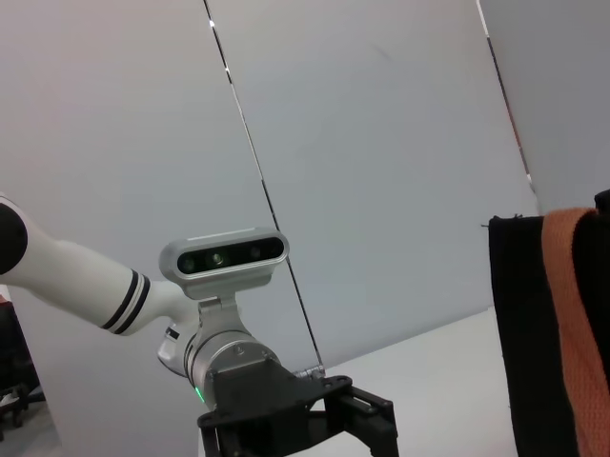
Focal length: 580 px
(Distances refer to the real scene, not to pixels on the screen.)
How far is pixel (x=389, y=88) to pixel (x=3, y=325)? Answer in a sentence. My estimate is 235.3 centimetres.
40 centimetres — is pixel (x=450, y=14) closer than that to the camera? (yes/no) no
Guess how far pixel (x=3, y=325) is from the lens. Tell me briefly. Looks like 260.2 centimetres.
Guess how far pixel (x=274, y=57) is from the lens. Answer in a sentence. I'd say 87.8 centimetres.
How far is pixel (x=402, y=324) from where the picture was taken? Answer in a sentence. The camera is 91.9 centimetres from pixel (x=402, y=324).
How far is pixel (x=395, y=255) from me, looking through this camera? Answer in a sentence. It's roughly 91.5 centimetres from the lens.
i need the depth for pixel (x=389, y=88)
Answer in a sentence. It's 90.7 centimetres away.
